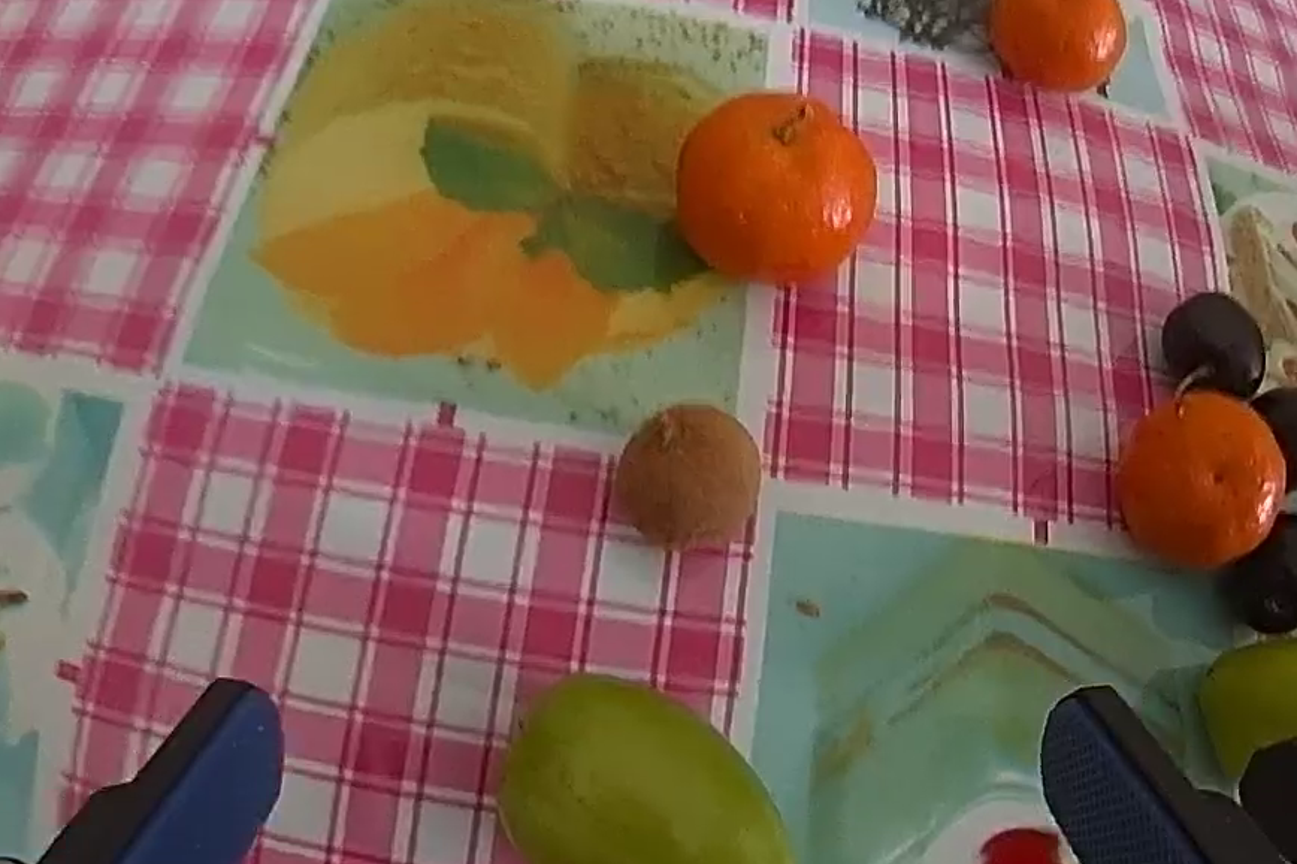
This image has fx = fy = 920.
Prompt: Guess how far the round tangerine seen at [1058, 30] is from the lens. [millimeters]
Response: It's 201 mm away.

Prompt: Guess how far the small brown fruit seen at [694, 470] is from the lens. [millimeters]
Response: It's 152 mm away.

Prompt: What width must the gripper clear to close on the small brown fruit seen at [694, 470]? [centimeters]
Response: I'd put it at 2.5 cm.

